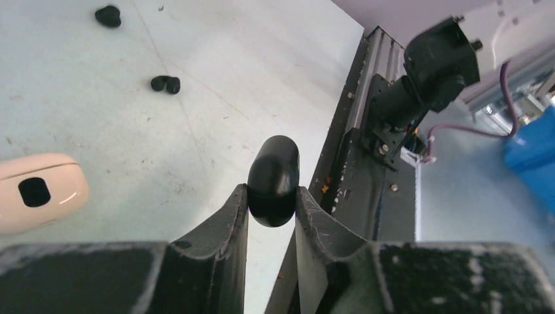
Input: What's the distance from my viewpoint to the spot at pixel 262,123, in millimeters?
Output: 319
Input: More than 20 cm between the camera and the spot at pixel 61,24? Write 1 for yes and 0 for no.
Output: 1
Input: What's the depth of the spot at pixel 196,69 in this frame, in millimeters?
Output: 308
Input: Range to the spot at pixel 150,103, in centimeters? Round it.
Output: 26
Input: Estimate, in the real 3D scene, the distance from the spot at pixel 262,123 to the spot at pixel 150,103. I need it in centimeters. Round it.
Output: 12
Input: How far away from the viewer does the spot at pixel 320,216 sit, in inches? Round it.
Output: 4
